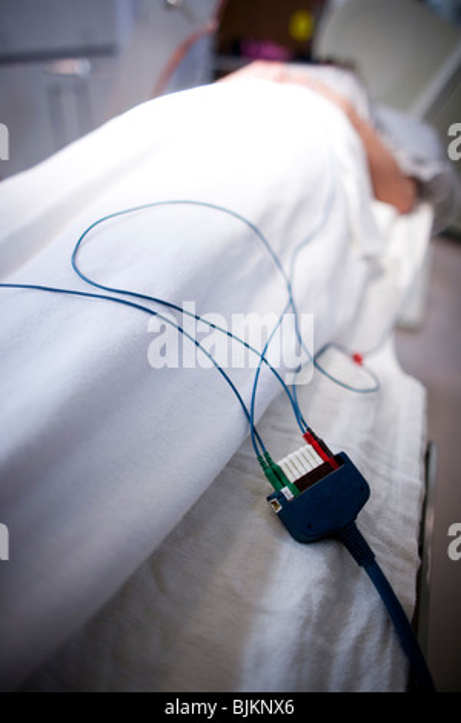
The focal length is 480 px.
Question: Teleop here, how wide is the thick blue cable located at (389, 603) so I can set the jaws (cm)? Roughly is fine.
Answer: I'd put it at 1 cm.

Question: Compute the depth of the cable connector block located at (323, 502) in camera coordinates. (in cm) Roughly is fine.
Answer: The camera is 36 cm from the cable connector block located at (323, 502).

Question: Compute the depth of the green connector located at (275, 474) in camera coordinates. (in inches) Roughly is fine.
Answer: I'd estimate 15 in.

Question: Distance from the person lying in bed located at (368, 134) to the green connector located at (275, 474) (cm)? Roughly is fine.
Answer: My estimate is 66 cm.

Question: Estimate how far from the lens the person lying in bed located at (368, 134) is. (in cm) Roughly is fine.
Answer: Estimated at 80 cm.

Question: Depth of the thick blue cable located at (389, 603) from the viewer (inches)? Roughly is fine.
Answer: The camera is 14 in from the thick blue cable located at (389, 603).

